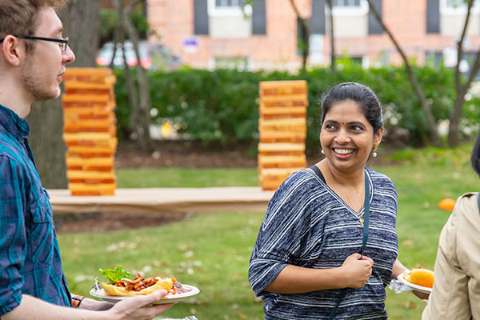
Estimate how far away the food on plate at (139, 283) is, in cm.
276.8
